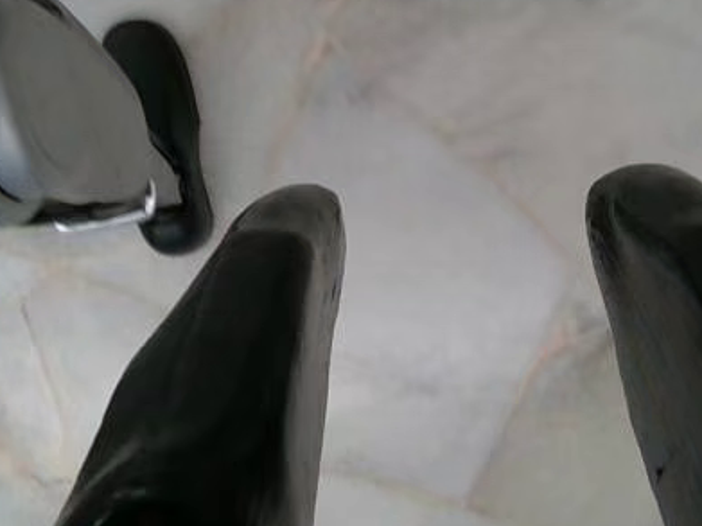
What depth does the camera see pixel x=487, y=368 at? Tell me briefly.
Depth: 68.5 cm.
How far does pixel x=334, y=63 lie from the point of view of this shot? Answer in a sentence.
Its depth is about 59.4 cm.
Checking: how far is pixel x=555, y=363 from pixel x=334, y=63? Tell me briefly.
Estimated: 34.1 cm.
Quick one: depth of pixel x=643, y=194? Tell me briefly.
8.8 cm from the camera.
